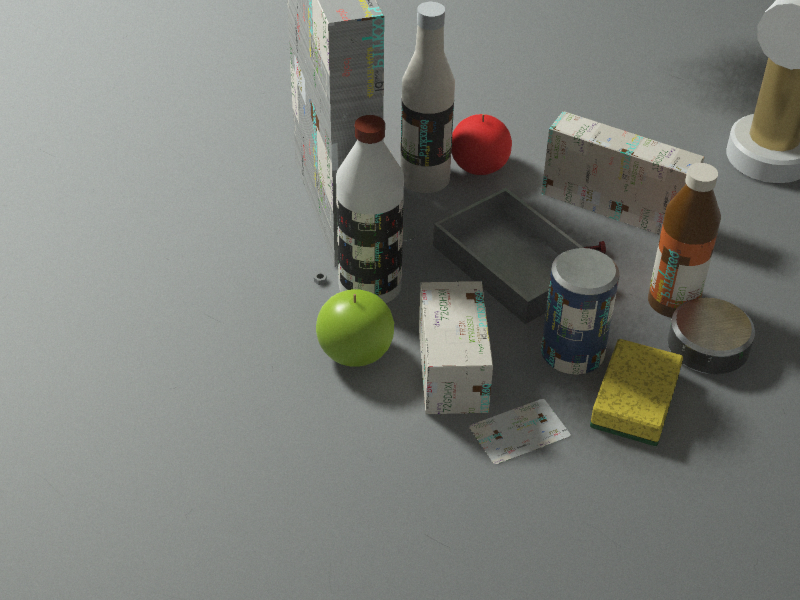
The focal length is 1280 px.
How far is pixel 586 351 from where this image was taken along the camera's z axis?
128.2cm

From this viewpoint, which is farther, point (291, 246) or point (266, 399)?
point (291, 246)

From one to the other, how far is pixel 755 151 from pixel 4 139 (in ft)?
3.001

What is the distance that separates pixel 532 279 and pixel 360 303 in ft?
0.751

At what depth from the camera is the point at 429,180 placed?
1505mm

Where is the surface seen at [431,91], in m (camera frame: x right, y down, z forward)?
(0.035, -0.231, 1.420)

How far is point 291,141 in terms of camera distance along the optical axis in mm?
1586

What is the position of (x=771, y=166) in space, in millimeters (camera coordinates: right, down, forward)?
(441, -159, 1520)

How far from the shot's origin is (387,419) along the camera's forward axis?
1264mm

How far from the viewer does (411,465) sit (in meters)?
1.223

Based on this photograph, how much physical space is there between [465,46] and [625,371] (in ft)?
2.108

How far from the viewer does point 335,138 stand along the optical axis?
1.300 m

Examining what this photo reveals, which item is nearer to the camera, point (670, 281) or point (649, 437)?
point (649, 437)

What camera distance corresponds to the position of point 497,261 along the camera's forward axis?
1.429m

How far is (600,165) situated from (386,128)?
0.298 metres

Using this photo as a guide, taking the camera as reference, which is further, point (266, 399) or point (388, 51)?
point (388, 51)

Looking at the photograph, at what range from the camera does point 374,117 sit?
126.1 cm
